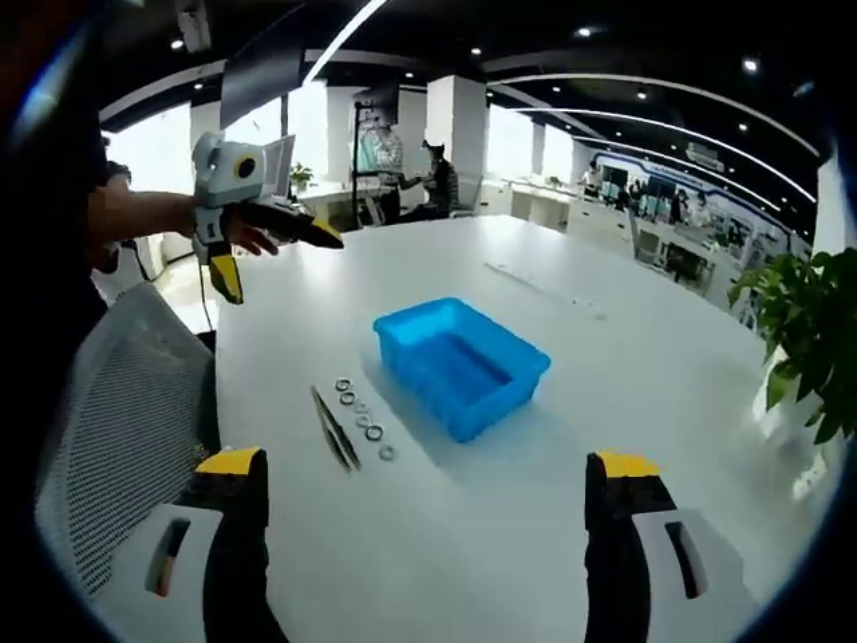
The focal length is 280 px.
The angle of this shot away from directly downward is 58 deg.
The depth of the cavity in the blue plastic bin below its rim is 2.1 inches.
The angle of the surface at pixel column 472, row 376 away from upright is 89 deg.
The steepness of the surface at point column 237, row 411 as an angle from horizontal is 0 deg.
